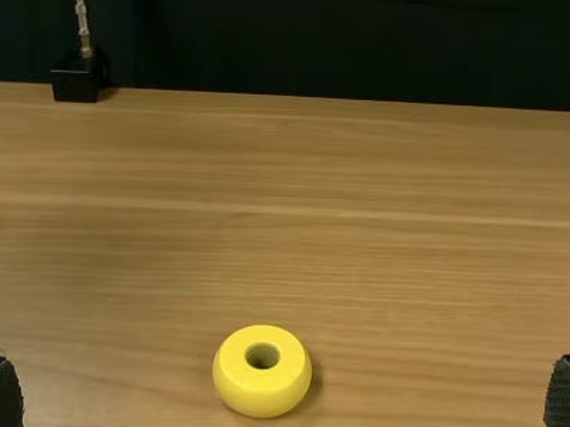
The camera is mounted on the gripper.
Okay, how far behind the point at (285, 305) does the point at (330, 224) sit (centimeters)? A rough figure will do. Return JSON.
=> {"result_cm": 7}
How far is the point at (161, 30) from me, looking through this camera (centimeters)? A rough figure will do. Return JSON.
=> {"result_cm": 68}
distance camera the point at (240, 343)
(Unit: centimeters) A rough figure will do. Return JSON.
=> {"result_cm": 28}
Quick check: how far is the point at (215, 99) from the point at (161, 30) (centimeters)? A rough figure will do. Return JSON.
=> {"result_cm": 16}
